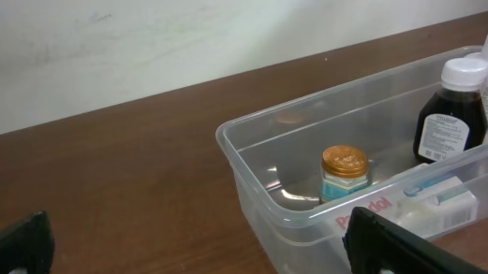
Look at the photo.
(1) In gripper-forward terms, how far away is the white cap located at <465, 70> from the tips? Answer in centimetres.
Solution: about 18.7 centimeters
(2) Does the gold-lidded jar appear on the left or right relative to the tool tip?
Solution: right
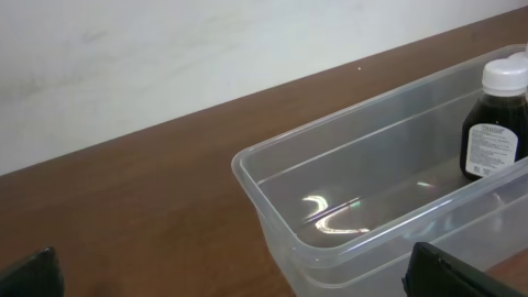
(3) In gripper-forward terms, how far away is the white cap located at <506, 72> from the tips? Answer in centimetres.
Solution: about 20.1 centimeters
(4) Does the white cap located at <506, 72> appear on the left or right relative to the tool tip?
Solution: right
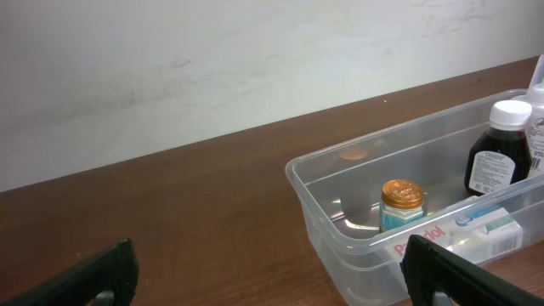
(5) In gripper-forward terms, how far away is the white cap located at <511, 110> from the tips? Answer in centimetres.
Solution: about 18.8 centimeters
(6) Does the gold-lidded jar appear on the left or right relative to the tool tip?
Solution: right
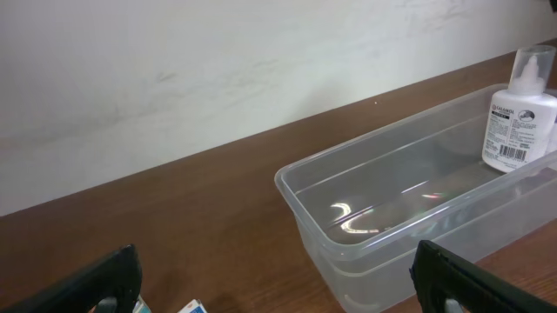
(7) In gripper-forward terms, how far away is the white cap from the tips? Answer in centimetres.
Solution: about 23.9 centimeters
(8) Does the white cap appear on the left or right relative to the tool tip?
Solution: right
